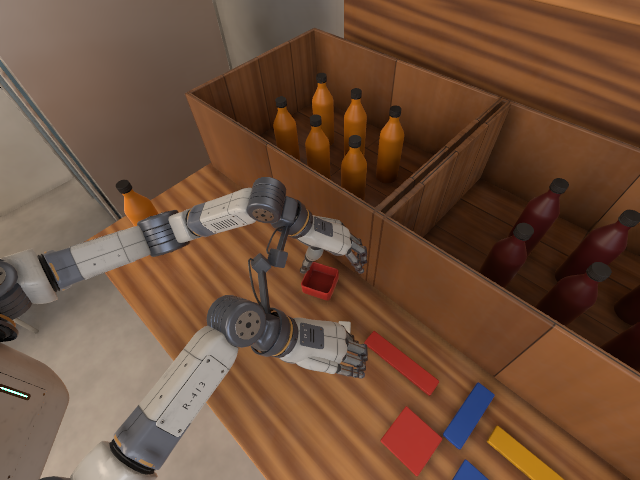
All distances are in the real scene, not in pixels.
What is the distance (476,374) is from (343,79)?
3.466 ft

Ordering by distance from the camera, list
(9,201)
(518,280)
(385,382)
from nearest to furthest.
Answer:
(385,382) → (518,280) → (9,201)

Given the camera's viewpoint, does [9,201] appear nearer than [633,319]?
No

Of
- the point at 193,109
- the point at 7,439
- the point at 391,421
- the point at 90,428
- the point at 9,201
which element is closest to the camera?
the point at 7,439

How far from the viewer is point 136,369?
1654 millimetres

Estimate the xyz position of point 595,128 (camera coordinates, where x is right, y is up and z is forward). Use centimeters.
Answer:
(75.5, 30.5, 96.6)

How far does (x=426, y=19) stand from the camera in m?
1.109

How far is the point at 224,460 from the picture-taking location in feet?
4.646

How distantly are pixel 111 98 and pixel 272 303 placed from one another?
3.225ft

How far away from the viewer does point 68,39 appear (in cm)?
108.9

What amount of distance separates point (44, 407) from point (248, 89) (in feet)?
3.295

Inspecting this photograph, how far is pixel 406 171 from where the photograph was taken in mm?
1170

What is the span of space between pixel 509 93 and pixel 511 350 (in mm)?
792

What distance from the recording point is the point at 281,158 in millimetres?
857

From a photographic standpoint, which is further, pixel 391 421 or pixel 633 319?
pixel 633 319

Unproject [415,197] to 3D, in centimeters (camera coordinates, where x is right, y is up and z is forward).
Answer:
(20.6, 9.2, 76.2)

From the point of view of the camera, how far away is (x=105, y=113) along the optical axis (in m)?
1.279

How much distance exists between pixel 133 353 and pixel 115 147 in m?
0.972

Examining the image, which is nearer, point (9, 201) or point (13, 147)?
point (13, 147)

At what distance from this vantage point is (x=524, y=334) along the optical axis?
621mm

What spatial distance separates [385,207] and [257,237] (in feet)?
1.505

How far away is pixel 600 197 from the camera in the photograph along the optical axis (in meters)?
0.911

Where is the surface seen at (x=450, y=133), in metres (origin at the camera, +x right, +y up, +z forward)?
(0.412, 0.336, 1.112)
